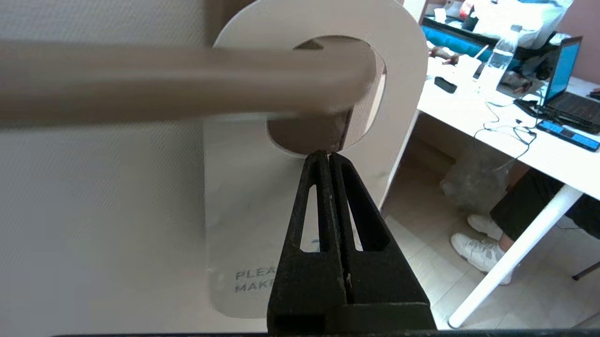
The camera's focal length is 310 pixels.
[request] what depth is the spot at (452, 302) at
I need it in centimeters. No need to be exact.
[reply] The depth is 123 centimeters.
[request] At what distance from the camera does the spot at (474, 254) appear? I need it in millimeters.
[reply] Roughly 1382 millimeters from the viewpoint.
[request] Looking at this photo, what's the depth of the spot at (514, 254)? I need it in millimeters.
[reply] The depth is 870 millimeters.
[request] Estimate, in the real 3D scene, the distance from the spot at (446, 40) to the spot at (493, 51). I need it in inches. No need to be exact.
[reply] 11 inches
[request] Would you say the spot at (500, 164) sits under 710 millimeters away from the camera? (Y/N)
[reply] N
